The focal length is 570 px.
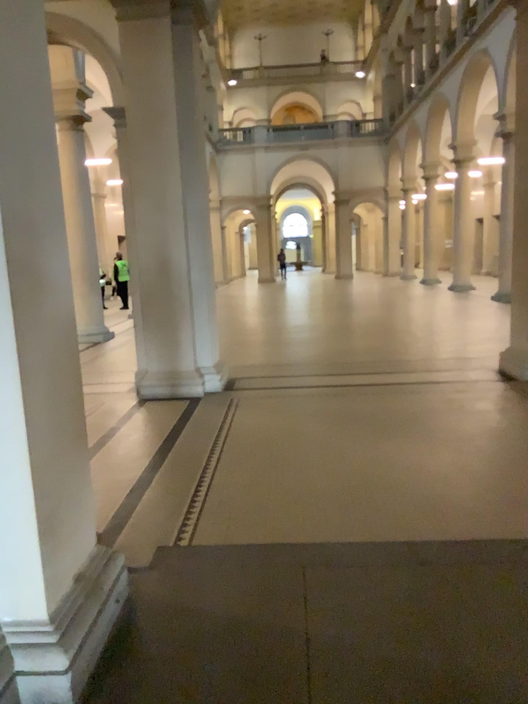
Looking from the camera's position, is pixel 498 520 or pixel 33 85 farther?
pixel 498 520

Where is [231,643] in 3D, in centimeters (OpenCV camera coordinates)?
(-13, 119, 229)

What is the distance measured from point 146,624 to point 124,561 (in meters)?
0.50

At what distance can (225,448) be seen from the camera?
4.52m

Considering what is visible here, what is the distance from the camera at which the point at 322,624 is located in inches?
93.6

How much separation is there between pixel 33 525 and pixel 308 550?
1474 millimetres

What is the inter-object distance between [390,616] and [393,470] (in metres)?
1.61

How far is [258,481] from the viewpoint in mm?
3855

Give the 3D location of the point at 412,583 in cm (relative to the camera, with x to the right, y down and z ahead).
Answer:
(69, 110, 264)

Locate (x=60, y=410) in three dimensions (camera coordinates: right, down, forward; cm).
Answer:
(-79, 26, 224)

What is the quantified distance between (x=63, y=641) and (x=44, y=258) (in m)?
1.39

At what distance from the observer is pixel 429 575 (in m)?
2.70

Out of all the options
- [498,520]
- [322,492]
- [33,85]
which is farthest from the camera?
[322,492]

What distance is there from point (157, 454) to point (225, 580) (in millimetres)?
1864

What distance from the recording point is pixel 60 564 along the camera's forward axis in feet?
7.07

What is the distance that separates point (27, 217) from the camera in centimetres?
194

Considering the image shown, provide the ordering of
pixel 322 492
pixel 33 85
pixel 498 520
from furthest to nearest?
pixel 322 492
pixel 498 520
pixel 33 85

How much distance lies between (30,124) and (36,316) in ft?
2.16

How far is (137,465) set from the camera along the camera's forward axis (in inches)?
167

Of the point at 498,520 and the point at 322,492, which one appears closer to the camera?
the point at 498,520

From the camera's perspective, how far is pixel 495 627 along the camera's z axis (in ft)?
7.59

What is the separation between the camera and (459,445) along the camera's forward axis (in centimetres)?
437
